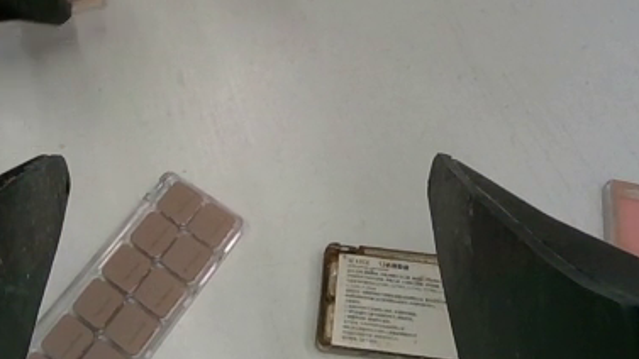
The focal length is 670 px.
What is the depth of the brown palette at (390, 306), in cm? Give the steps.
True size ~ 5.1 cm
Endpoints: (386, 355), (396, 249)
Size in the image = sqrt((396 - 386)**2 + (355 - 249)**2) = 106 px
Depth = focal length * true size / size in the image = 670 * 5.1 / 106 = 32.2 cm
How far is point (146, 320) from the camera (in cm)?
31.5
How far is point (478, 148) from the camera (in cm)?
37.7
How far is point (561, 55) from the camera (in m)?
0.412
